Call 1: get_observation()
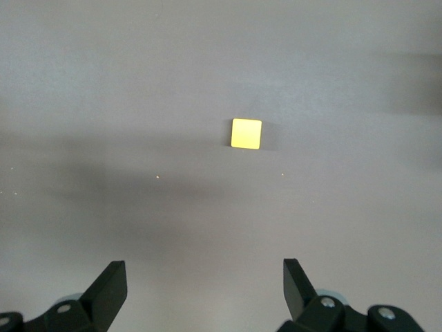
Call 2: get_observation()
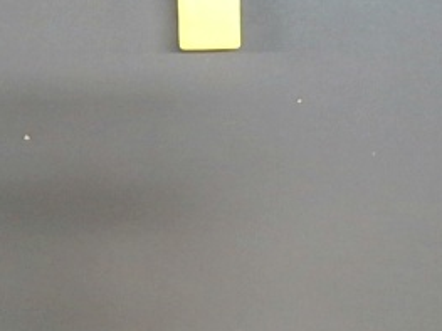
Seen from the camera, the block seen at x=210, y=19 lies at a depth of 51.6cm.
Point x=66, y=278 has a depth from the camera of 61.3cm.
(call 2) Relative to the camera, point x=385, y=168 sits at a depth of 59.4cm.
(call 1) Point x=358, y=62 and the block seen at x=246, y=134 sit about 24.0cm from each other.
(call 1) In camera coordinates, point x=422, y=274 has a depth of 53.5cm.
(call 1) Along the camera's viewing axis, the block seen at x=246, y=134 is 46.4cm out.
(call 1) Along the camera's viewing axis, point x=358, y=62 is 47.2cm out.
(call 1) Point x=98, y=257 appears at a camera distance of 58.1cm.
